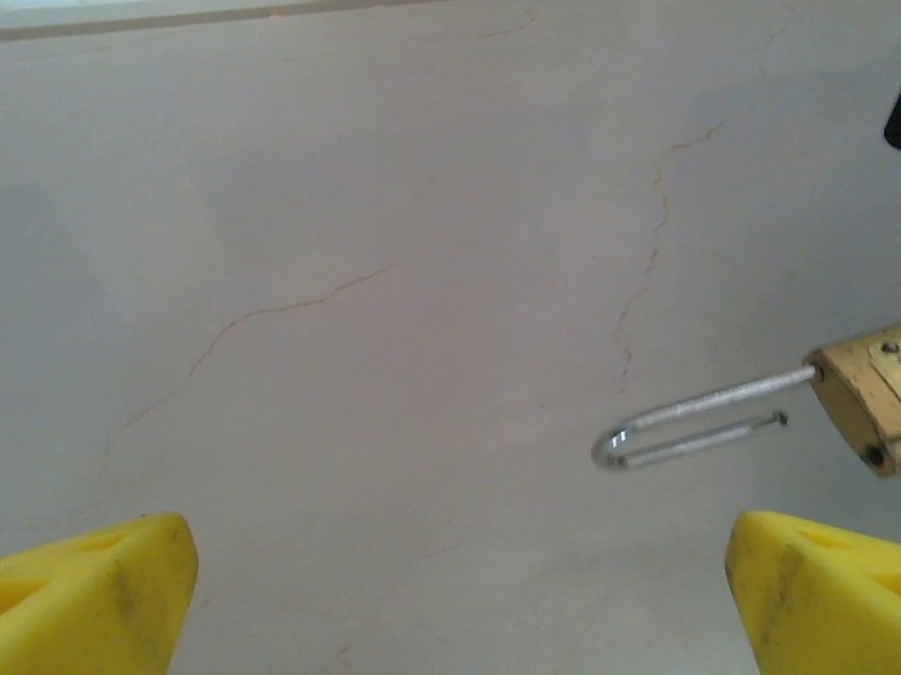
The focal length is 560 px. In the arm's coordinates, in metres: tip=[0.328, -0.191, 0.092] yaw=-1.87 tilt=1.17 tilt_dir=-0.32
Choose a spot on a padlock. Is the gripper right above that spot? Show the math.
Padlock: at (862, 395)
Where the gripper would land: (444, 646)
Offset right in the image: about 0.086 m
Offset up in the image: about 0.033 m
Image right, in the arm's axes = (cos(yaw), sin(yaw)) = (cos(-1.87), sin(-1.87)) = (-0.295, -0.956)
Image up, in the arm's axes = (-sin(yaw), cos(yaw)) = (0.956, -0.295)
Move = offset right * image right + offset up * image up = 0.086 * (-0.295, -0.956) + 0.033 * (0.956, -0.295) = (0.006, -0.092) m
Target = tip + move = (0.328, -0.191) + (0.006, -0.092) = (0.334, -0.283) m
Distance to move = sqrt(0.006^2 + (-0.092)^2) = 0.092 m
Lined up (within 0.02 m)? 0.092 >= 0.02, so no
